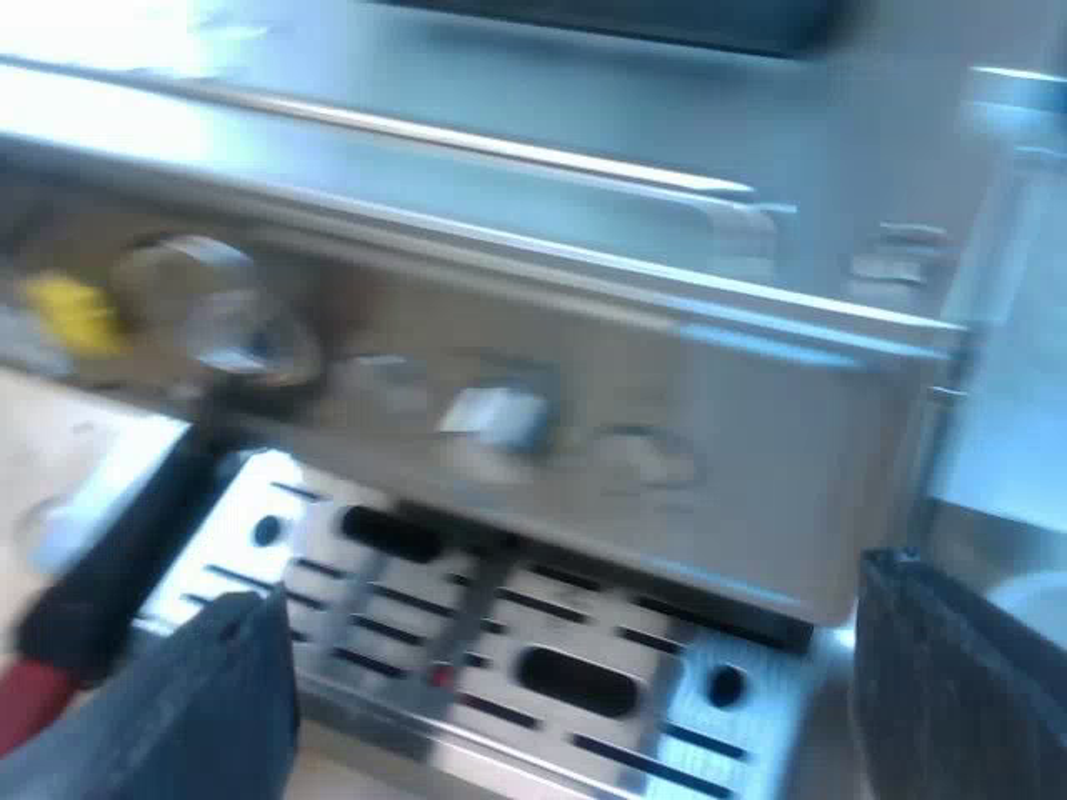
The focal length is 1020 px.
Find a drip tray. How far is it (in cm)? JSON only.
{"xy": [567, 675], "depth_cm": 41.1}
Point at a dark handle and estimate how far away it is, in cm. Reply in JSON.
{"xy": [104, 575], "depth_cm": 45.2}
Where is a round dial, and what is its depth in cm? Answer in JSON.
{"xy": [225, 325], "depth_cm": 24.5}
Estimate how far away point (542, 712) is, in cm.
40.2
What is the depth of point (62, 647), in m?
0.43
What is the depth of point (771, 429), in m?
0.20
